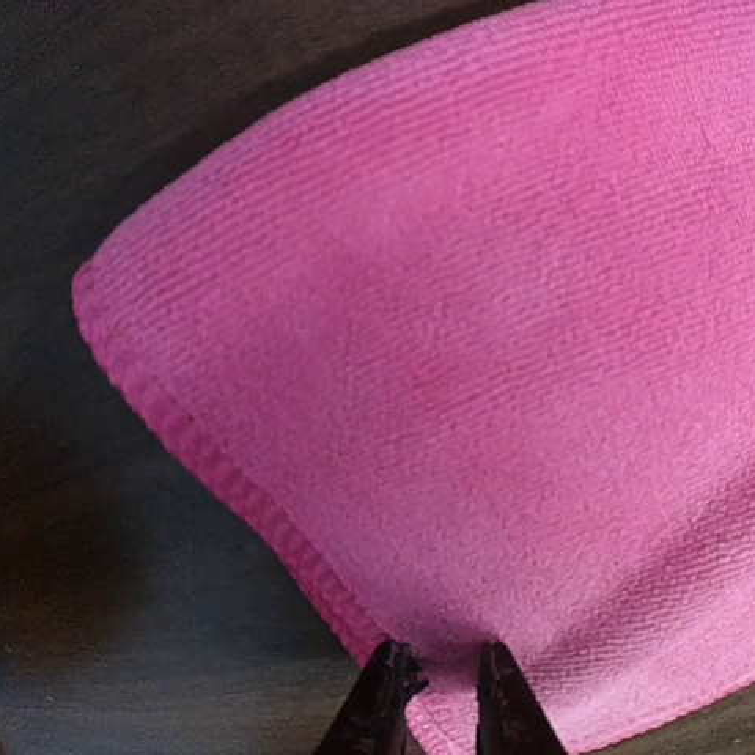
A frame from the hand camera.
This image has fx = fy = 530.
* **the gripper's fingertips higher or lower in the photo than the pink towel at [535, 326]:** Lower.
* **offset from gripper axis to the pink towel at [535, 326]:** Right 1 centimetre, up 7 centimetres.
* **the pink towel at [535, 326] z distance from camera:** 7 centimetres.
